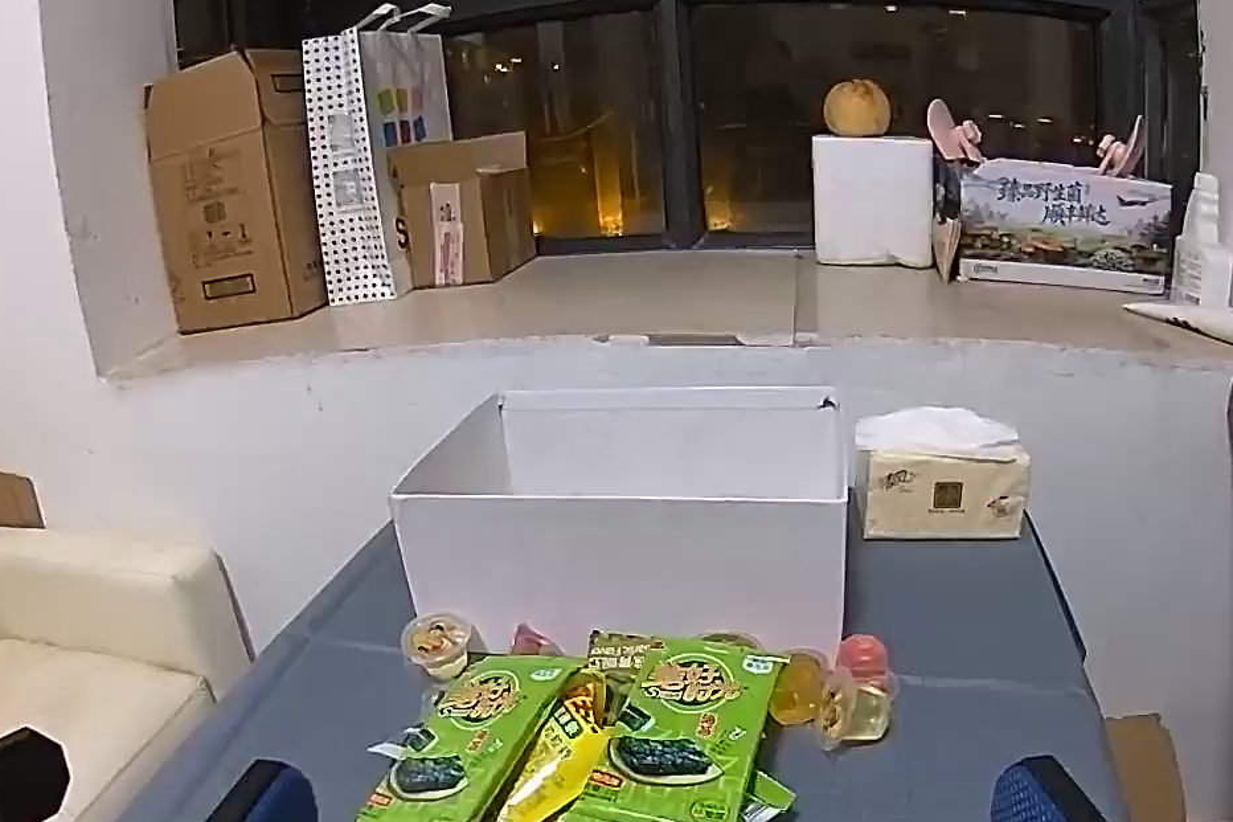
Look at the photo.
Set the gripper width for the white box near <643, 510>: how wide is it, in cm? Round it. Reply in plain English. 28 cm or so.
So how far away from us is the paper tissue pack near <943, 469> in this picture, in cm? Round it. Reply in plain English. About 61 cm.
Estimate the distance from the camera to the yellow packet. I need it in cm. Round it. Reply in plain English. 40 cm, roughly.
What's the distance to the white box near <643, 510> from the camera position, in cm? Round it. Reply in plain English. It's 47 cm away.
